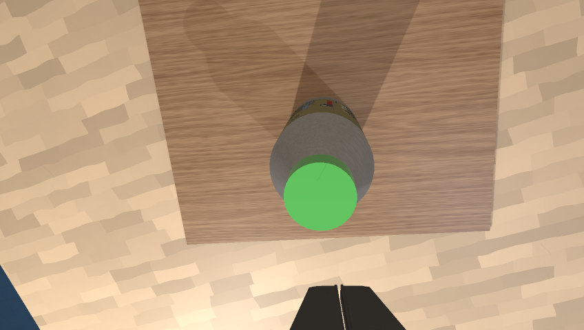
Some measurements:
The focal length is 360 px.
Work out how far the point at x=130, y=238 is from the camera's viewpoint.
Estimated at 323 mm.

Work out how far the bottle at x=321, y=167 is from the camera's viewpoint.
Estimated at 144 mm.

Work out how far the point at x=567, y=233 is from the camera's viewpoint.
Estimated at 285 mm.

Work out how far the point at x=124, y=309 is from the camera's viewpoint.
Estimated at 346 mm.

